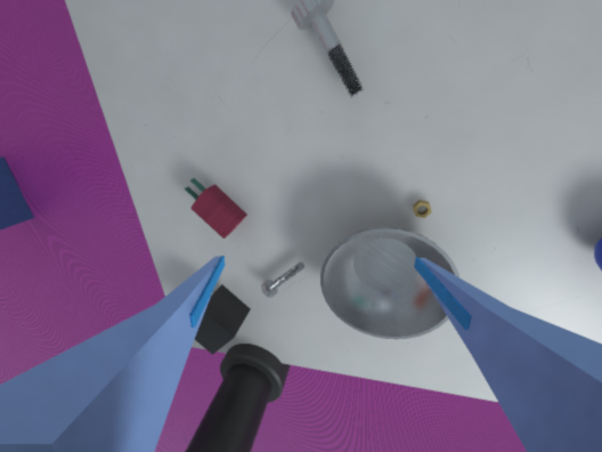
Query: So is the bolt near x=316, y=16 further from the camera than 0.1 m, would you say?
(a) No
(b) Yes
Result: b
Query: What's the range from the camera to the nut near x=423, y=212?
(a) 0.435 m
(b) 0.233 m
Result: b
Query: Tell me how far into the scene the surface at x=312, y=283 sits, measured from the camera.
(a) 0.299 m
(b) 0.528 m
Result: a
Query: Compare the depth of the cube near x=221, y=320 and the plug near x=216, y=209; which is closer to the camera?
(a) the plug
(b) the cube
Result: a
Query: how far away is the surface at x=283, y=107 from the camera in this shot
(a) 0.408 m
(b) 0.226 m
(c) 0.126 m
(d) 0.070 m
Result: b
